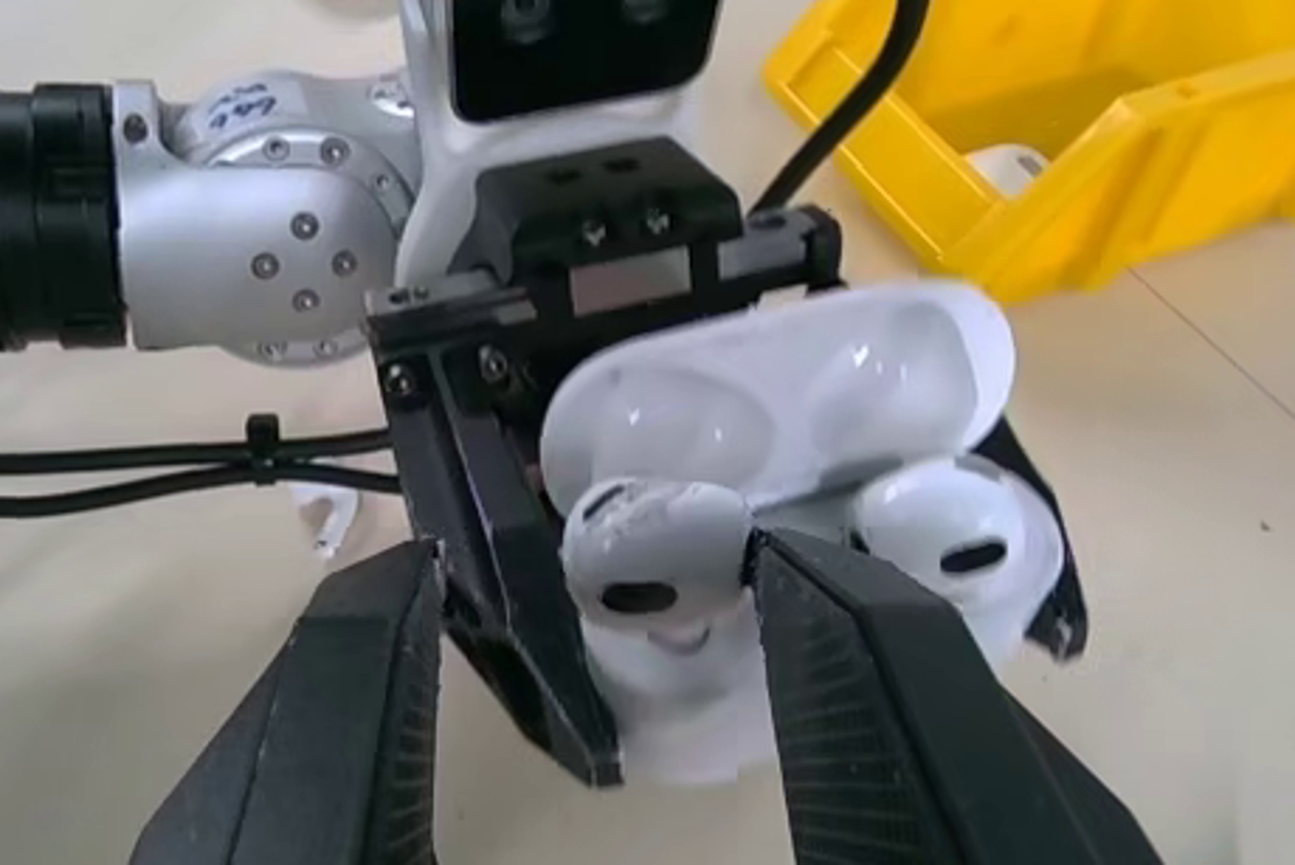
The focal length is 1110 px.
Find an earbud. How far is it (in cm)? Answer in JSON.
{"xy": [654, 550], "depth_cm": 11.7}
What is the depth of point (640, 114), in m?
0.181
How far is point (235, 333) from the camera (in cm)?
23.8
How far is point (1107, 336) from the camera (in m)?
0.365
